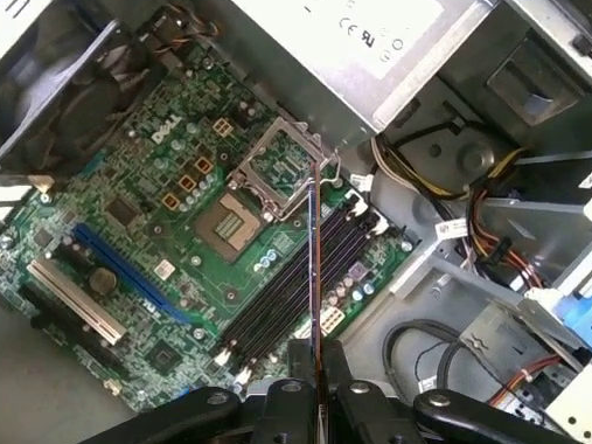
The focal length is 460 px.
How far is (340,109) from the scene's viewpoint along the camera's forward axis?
221mm

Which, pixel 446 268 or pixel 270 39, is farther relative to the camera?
pixel 446 268

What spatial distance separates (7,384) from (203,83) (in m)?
0.244

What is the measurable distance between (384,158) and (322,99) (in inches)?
4.99

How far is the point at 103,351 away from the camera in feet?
1.141

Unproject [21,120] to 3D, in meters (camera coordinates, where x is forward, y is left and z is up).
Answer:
(0.204, 0.125, 0.046)

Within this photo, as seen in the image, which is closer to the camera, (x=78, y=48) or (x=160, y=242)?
(x=78, y=48)

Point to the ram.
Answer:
(315, 266)

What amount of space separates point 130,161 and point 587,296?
30.0cm

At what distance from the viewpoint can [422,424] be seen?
0.352 feet

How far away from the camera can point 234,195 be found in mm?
347

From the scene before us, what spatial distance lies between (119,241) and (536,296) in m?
0.280

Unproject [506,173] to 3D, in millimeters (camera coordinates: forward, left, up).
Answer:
(320, -145, 34)

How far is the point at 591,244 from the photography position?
0.212m

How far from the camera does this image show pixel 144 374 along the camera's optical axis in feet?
1.169

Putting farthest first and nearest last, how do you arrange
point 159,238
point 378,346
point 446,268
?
point 378,346 → point 159,238 → point 446,268

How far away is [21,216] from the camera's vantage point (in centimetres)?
34.4

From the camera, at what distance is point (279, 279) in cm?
34.9
